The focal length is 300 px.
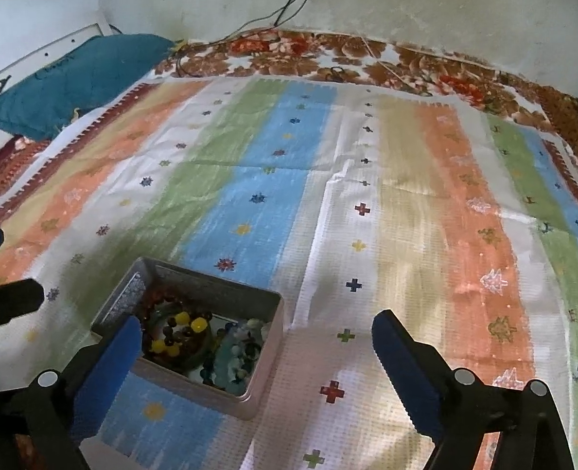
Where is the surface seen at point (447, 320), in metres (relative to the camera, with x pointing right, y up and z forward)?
(0.168, -0.088, 0.274)

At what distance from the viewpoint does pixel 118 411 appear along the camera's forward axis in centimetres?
20.0

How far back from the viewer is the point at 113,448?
0.563ft

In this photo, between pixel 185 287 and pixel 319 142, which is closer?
pixel 185 287

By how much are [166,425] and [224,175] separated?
35.1 cm

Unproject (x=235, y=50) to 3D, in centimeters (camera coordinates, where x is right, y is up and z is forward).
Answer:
(-16.9, 62.3, 86.2)

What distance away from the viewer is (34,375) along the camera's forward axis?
0.671ft

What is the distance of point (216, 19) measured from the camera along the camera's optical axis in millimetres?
872

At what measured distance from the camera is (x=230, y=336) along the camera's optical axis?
268mm

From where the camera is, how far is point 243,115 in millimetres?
574

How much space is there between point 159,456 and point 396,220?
1.196 ft

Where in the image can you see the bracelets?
(184,332)

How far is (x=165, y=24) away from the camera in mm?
905

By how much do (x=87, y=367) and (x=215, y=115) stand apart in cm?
59.5

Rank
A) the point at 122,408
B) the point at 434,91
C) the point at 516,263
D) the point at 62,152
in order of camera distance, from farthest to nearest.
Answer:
the point at 434,91 > the point at 62,152 > the point at 516,263 > the point at 122,408

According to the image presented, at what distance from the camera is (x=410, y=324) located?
272mm

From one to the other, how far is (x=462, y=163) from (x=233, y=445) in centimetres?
54.7

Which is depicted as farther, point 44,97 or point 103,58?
point 103,58
